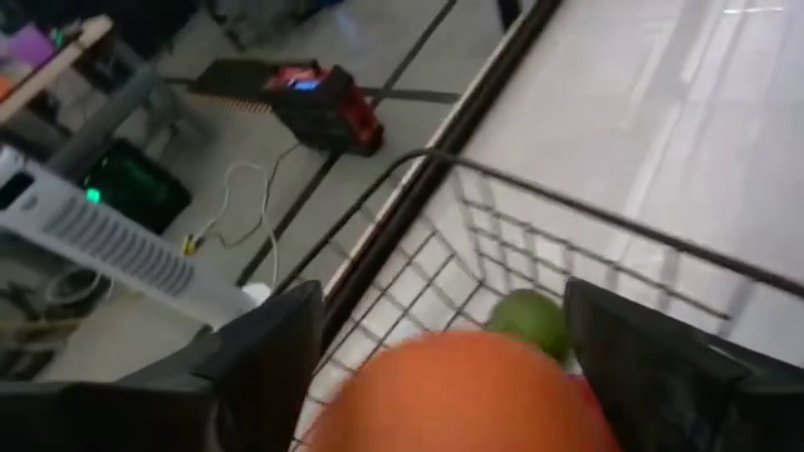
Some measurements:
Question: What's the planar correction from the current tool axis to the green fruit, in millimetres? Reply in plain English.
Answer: 67 mm to the right and 89 mm down in the end effector's frame.

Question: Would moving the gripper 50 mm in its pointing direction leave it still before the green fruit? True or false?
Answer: true

